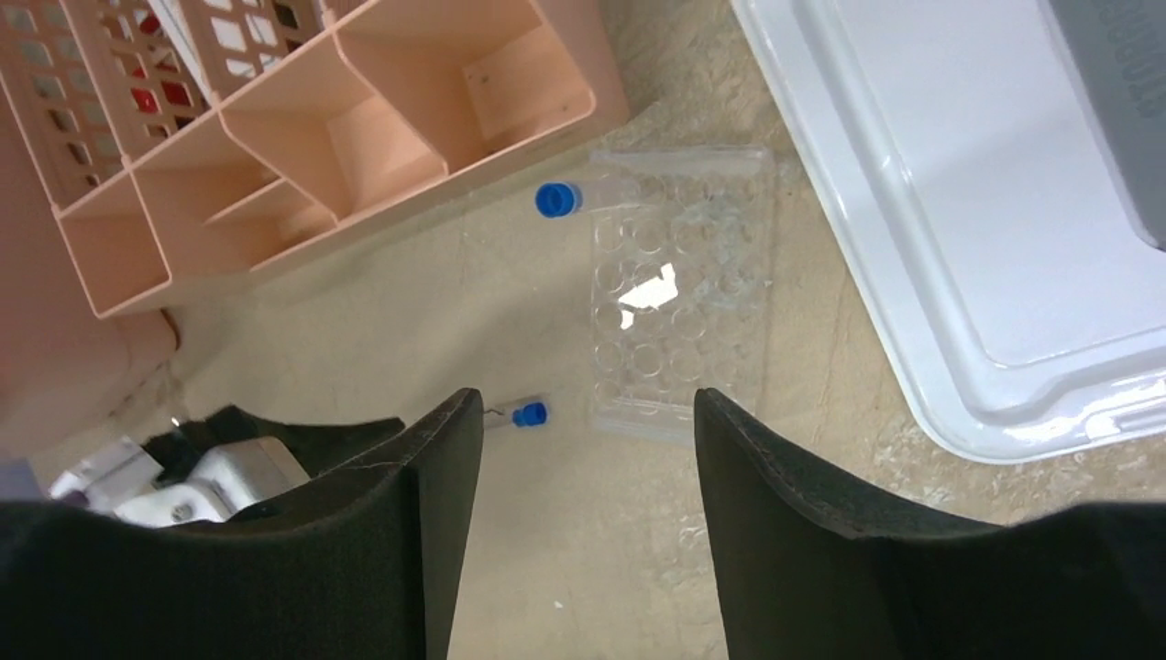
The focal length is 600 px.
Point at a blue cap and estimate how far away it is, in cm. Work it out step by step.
Location: (556, 198)
Edge pixels: (535, 200), (580, 200)
Apparent span = 580 - 535 = 45 px
Physical span: about 1.7 cm
Distance = focal length * physical span / apparent span = 600 * 1.7 / 45 = 22.7 cm
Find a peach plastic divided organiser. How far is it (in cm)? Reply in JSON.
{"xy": [366, 117], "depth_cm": 31.8}
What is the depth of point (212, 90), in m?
0.273
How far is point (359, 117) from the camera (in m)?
0.320
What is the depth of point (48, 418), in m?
0.417
